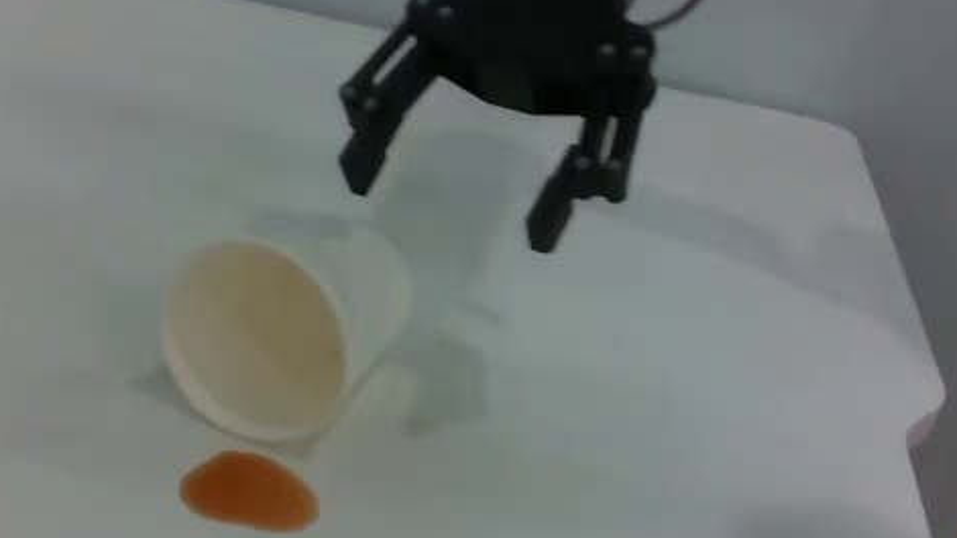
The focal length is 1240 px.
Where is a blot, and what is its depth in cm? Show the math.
Position in the image: (249, 492)
Edge pixels: (183, 476), (319, 504)
Size in the image = √((319 - 183)² + (504 - 476)²) = 139 px
Actual size ≈ 4.5 cm
Distance = focal length · actual size / size in the image = 1240 · 4.5 / 139 = 40.1 cm
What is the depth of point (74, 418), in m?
0.425
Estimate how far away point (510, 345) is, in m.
0.516
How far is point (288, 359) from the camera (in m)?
0.436
